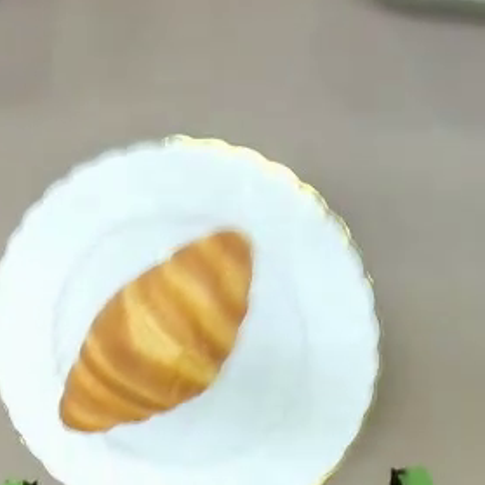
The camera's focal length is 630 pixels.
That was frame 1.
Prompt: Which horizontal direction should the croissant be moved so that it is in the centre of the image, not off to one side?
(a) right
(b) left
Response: a

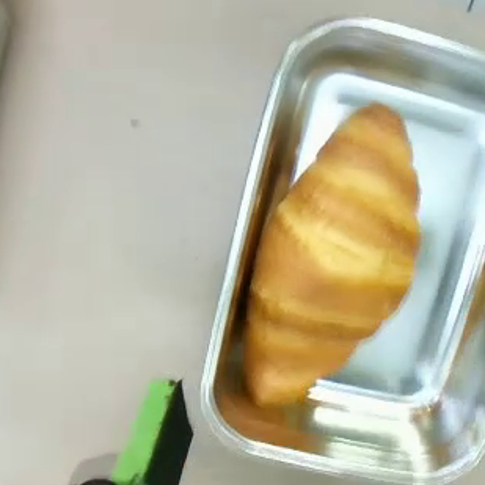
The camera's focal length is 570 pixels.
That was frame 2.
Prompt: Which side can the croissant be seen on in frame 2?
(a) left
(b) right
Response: b

